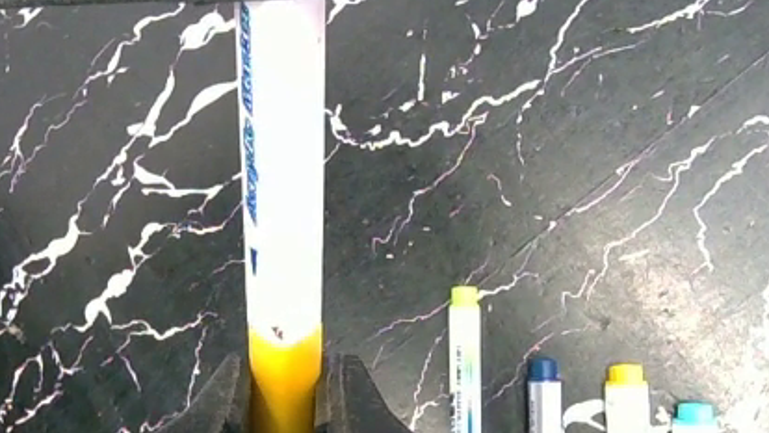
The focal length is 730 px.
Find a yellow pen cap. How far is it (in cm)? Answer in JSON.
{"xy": [285, 411], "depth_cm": 12.7}
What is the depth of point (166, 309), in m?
0.299
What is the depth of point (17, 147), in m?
0.328
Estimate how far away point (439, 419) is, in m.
0.262
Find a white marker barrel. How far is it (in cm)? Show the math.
Location: (285, 147)
Endpoints: (244, 241), (322, 241)
Size in pixels = 322 - 244 = 78 px
Real size ≈ 1.2 cm
Distance = focal length * real size / size in pixels = 730 * 1.2 / 78 = 11.2 cm
